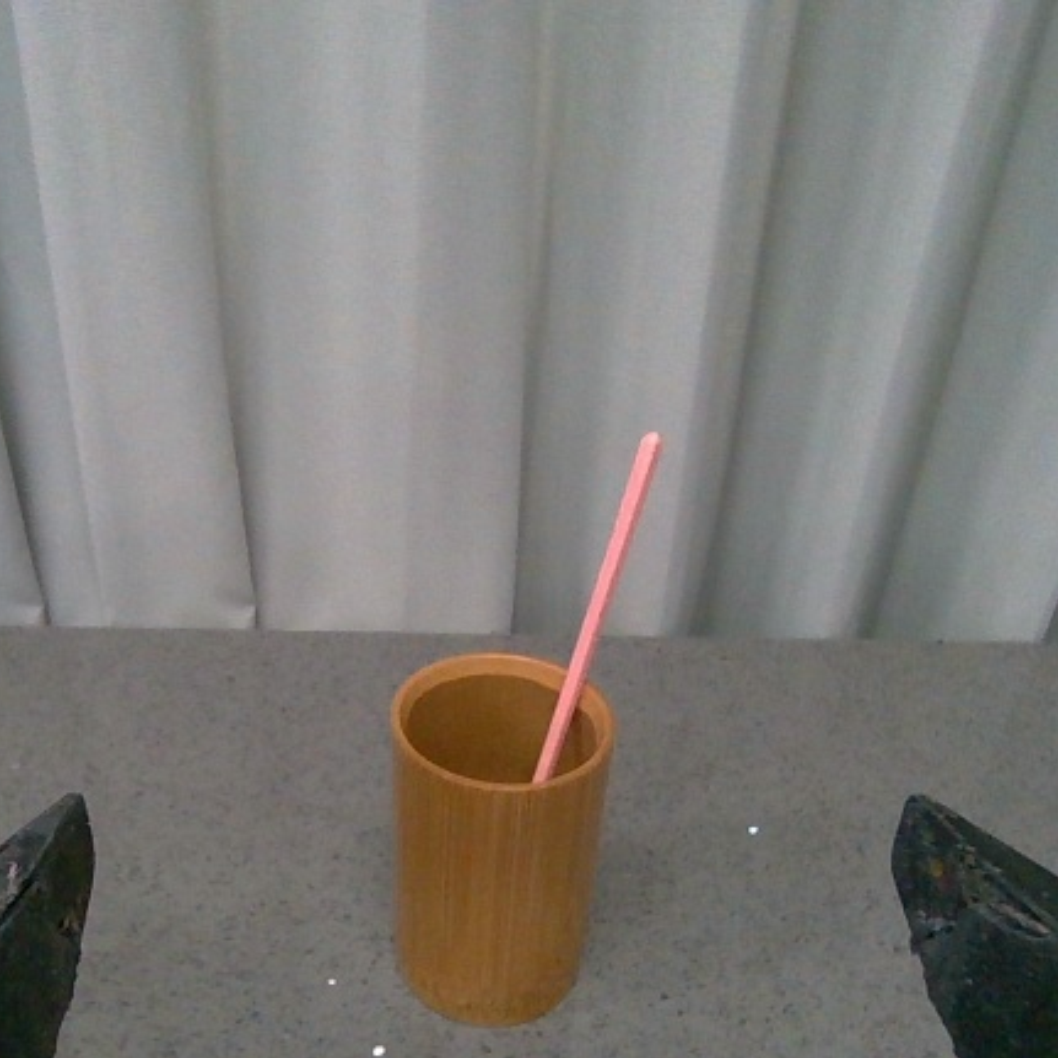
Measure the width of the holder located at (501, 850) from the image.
My estimate is 0.074 metres.
